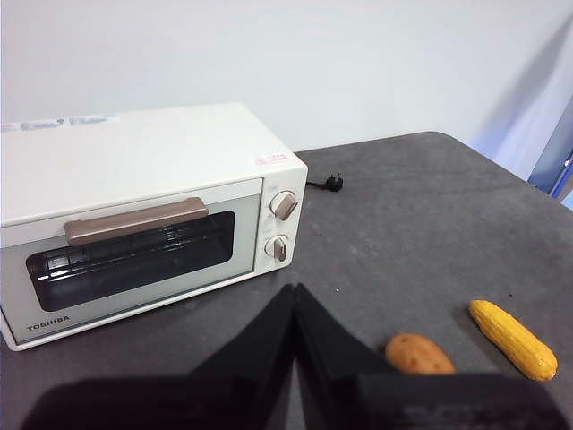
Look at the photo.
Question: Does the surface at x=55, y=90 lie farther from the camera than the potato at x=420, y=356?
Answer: Yes.

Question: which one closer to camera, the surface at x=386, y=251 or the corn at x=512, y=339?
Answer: corn at x=512, y=339

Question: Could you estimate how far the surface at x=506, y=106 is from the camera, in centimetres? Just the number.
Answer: 129.8

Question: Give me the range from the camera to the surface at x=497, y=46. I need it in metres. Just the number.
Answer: 1.106

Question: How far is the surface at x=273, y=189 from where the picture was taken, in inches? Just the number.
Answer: 19.8

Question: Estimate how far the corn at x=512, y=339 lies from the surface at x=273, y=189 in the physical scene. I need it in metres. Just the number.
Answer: 0.382

